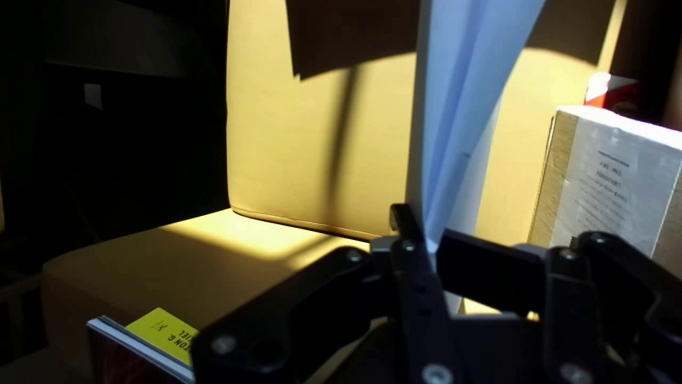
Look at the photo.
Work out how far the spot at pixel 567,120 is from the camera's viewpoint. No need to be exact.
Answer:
About 34 cm.
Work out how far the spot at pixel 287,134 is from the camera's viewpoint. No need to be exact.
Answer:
About 48 cm.
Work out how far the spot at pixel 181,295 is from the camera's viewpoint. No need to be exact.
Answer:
About 34 cm.
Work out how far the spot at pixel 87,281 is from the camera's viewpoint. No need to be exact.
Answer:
About 36 cm.
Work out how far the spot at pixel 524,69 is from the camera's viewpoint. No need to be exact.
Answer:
About 37 cm.
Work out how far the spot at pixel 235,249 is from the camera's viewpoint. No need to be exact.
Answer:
About 46 cm.
